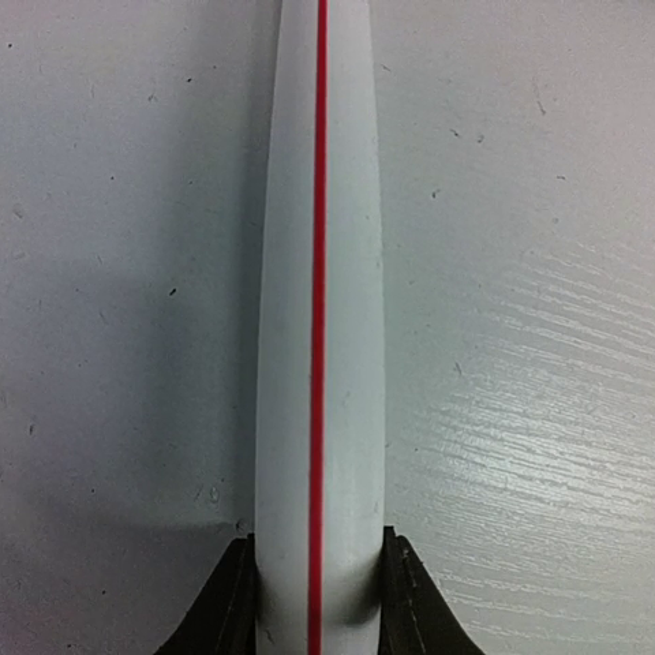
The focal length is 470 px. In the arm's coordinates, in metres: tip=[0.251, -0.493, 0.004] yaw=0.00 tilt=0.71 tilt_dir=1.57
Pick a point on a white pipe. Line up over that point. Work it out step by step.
White pipe: at (350, 310)
Spot straight below the gripper: (325, 549)
Error right in the picture ≈ 0.005 m
Error up in the picture ≈ 0.054 m
Picture right, in the arm's axes = (cos(yaw), sin(yaw)) = (cos(0.00), sin(0.00)) = (1.000, 0.000)
Picture up, in the arm's axes = (-sin(yaw), cos(yaw)) = (0.000, 1.000)
Move = error right × picture right + error up × picture up = 0.005 × (1.000, 0.000) + 0.054 × (0.000, 1.000) = (0.005, 0.054) m
New position = tip + move = (0.251, -0.493) + (0.005, 0.054) = (0.256, -0.439) m
Distance to move = √(0.005² + 0.054²) = 0.054 m
Lined up to begin with (within 0.02 m)? 0.054 ≥ 0.02, so no
